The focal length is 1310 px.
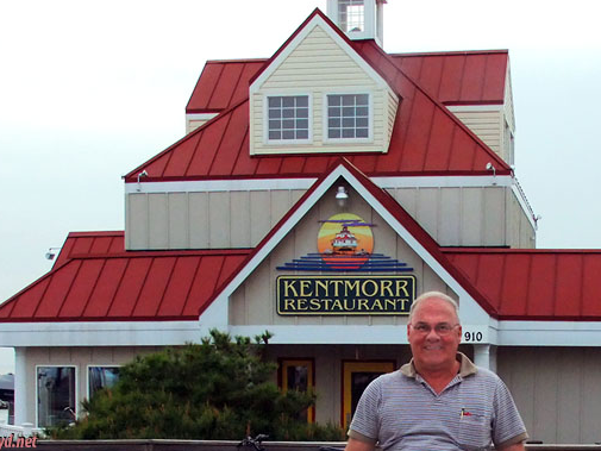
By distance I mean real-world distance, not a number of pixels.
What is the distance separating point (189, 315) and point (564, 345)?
7275 mm

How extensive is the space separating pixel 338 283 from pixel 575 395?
5.19 metres

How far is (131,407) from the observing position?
16.2 metres

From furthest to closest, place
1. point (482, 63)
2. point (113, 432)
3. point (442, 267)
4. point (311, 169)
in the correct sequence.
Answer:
point (482, 63)
point (311, 169)
point (442, 267)
point (113, 432)

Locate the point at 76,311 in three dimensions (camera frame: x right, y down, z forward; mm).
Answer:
(-4589, 1757, 26793)

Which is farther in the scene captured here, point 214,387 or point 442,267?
point 442,267

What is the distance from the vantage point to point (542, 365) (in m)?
25.7

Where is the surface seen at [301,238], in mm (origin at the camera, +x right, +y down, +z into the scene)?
(23, 250, 24971)

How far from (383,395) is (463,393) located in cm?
41

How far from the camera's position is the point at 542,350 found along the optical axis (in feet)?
84.4

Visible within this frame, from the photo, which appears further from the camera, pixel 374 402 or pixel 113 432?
pixel 113 432

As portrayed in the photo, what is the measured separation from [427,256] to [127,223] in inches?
342

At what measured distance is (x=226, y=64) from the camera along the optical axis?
118 feet

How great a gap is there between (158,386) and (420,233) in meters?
8.66

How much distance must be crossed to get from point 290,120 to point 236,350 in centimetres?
1163

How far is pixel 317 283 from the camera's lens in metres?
24.9

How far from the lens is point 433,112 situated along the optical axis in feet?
98.4

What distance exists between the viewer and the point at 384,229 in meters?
24.8

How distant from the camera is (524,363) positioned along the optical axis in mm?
25804

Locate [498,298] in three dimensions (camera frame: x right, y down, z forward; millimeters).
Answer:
(3846, 1413, 25482)

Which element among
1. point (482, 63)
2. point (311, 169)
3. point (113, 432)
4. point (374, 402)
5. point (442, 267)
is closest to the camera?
point (374, 402)

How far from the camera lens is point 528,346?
84.4ft

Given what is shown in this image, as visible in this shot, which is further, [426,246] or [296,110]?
[296,110]
